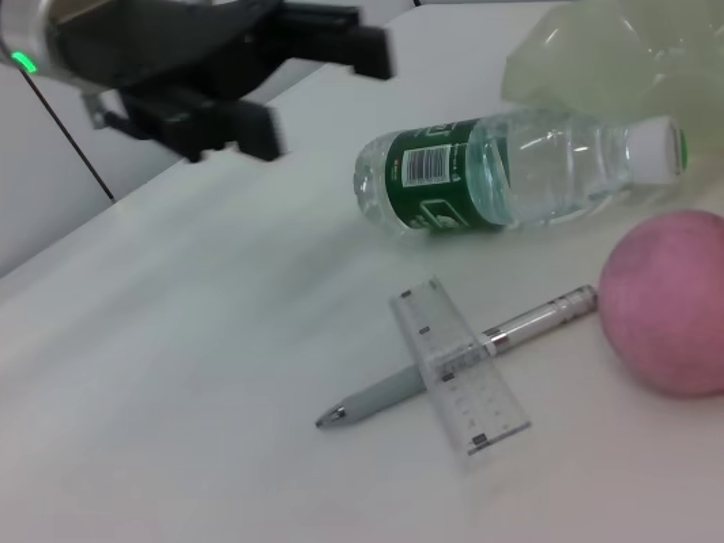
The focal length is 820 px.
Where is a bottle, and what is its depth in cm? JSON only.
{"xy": [538, 165], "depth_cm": 41.8}
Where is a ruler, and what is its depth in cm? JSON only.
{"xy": [481, 413], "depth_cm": 33.8}
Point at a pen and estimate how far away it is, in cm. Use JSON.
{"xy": [562, 310], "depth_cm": 36.8}
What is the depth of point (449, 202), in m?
0.445
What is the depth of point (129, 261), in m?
0.690
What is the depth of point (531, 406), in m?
0.338
